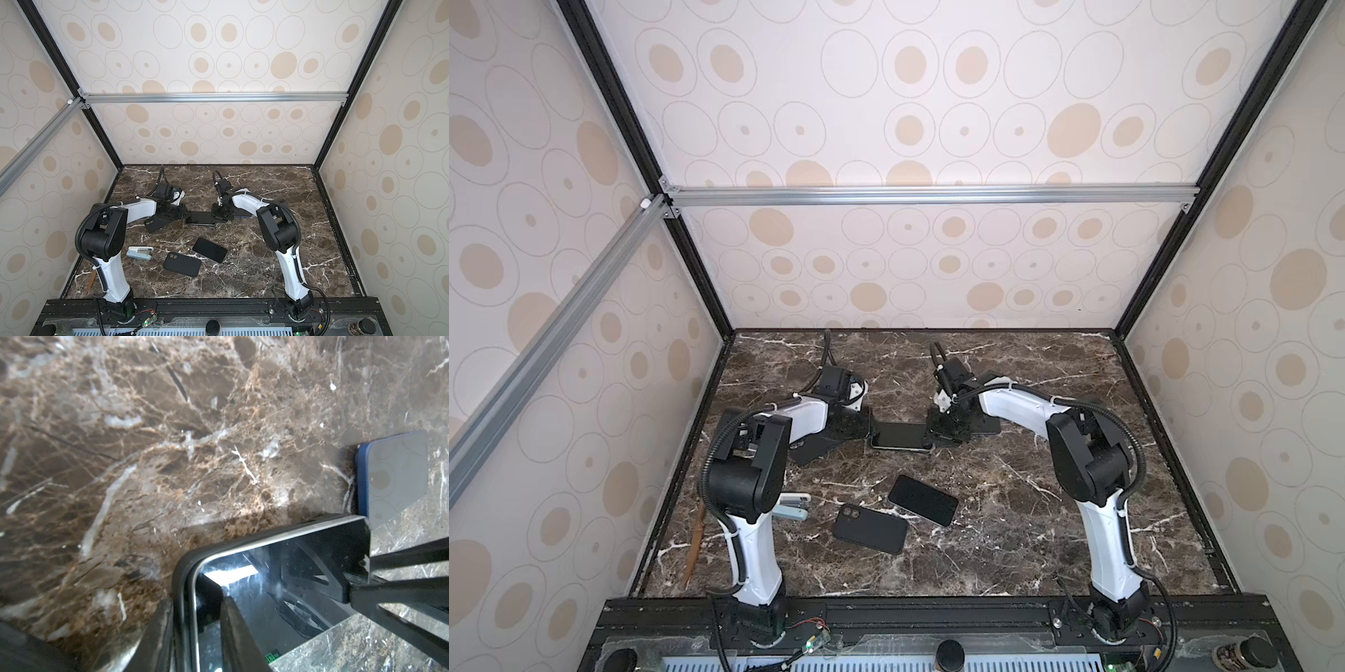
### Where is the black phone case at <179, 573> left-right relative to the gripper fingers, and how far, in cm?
Around 0.7 cm left.

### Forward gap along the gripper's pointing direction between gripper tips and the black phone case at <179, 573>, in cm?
0.7 cm more.

